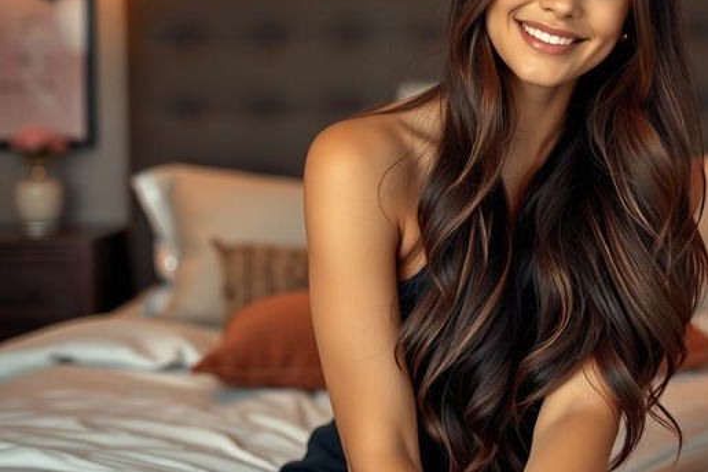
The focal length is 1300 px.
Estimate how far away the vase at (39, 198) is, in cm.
382.4
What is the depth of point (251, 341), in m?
2.656
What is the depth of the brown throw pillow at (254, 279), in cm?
314.5
